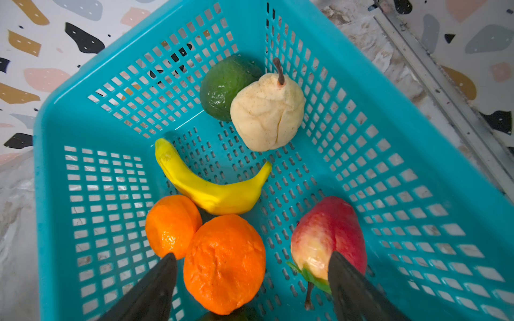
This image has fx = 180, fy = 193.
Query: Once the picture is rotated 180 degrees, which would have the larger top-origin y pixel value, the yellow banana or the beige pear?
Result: the beige pear
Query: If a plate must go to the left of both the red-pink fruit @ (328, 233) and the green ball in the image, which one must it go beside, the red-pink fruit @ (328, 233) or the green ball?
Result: the green ball
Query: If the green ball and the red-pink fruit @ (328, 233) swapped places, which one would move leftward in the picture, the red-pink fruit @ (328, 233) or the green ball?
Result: the red-pink fruit
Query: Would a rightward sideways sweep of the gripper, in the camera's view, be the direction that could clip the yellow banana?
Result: no
